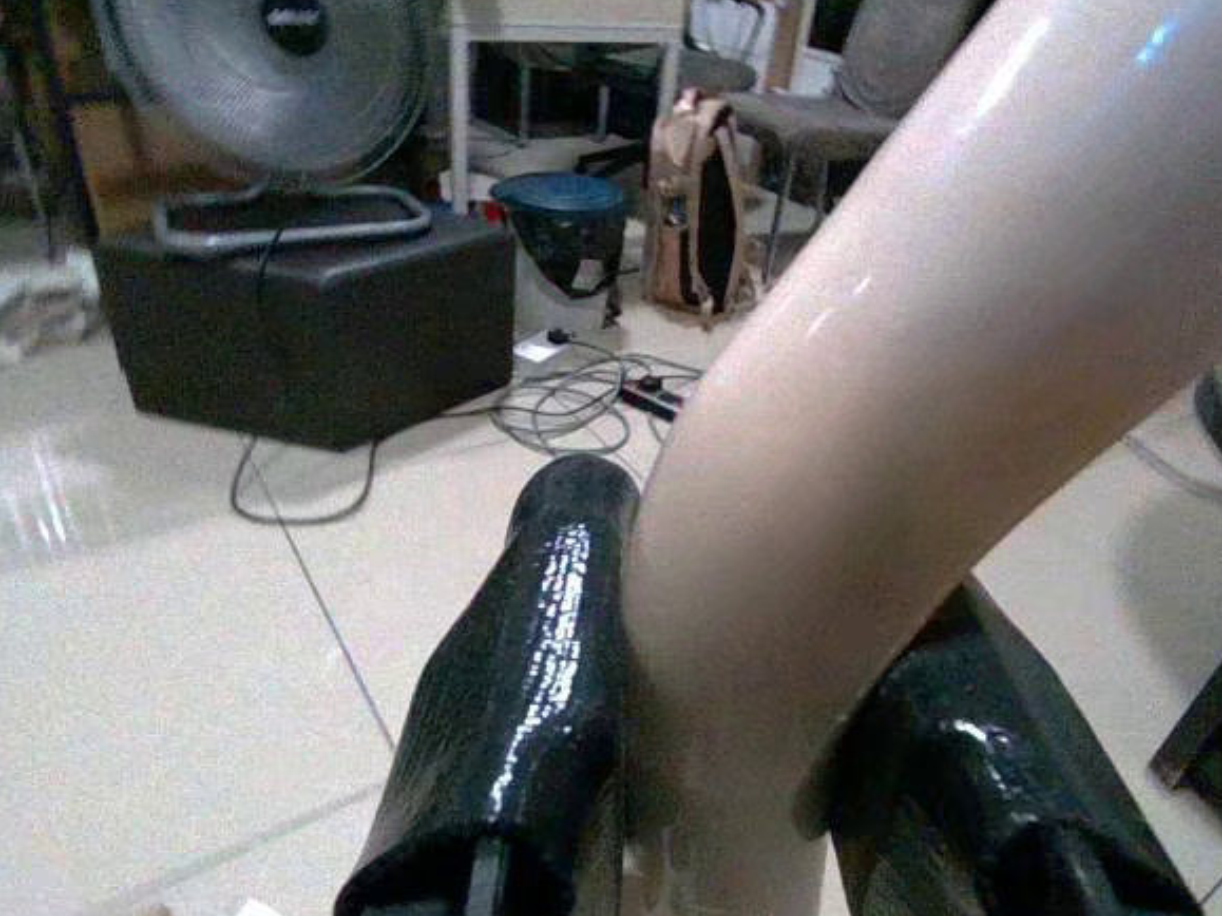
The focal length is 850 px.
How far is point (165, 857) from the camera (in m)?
0.76
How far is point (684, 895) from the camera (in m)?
0.07
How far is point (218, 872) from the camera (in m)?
0.75
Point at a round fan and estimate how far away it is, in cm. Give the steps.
Location: (260, 36)
Endpoints: (135, 97), (422, 94)
Size in the image = √((422 − 135)² + (97 − 94)²) = 287 px
Physical size ≈ 35.1 cm
Depth = focal length × physical size / size in the image = 850 × 35.1 / 287 = 104.0 cm
